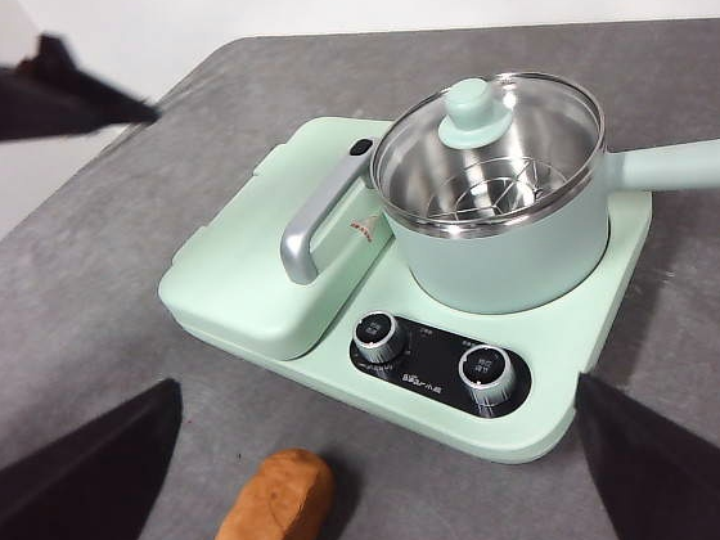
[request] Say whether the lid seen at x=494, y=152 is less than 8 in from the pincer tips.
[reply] no
